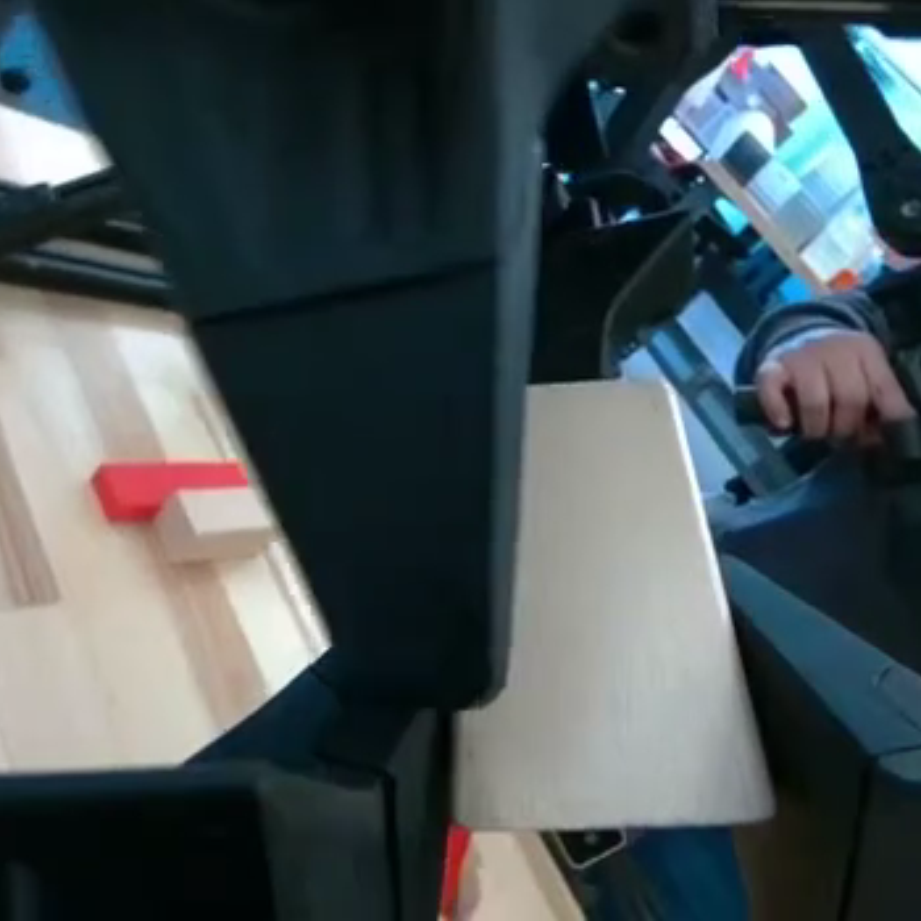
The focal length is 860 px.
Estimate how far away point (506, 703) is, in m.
0.08
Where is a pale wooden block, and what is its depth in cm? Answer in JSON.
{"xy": [611, 740], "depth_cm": 7.9}
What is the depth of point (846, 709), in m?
0.07
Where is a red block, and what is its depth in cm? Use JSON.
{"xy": [130, 485], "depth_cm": 45.2}
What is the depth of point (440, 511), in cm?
7.0
